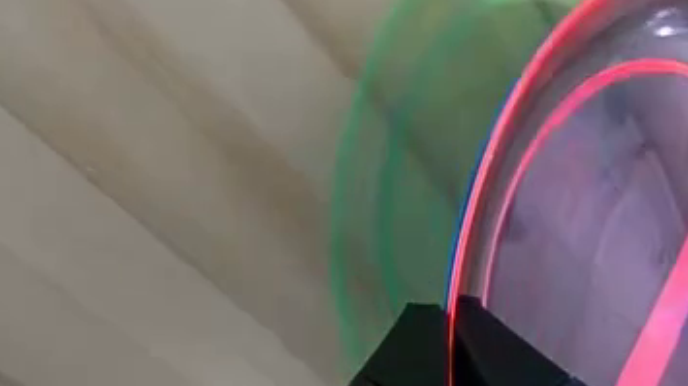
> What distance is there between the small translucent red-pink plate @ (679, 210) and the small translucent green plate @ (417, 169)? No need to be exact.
62 mm
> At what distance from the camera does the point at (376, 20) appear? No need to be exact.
143 mm
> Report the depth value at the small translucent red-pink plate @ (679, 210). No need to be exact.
139 mm
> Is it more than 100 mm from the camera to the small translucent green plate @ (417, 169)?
Yes
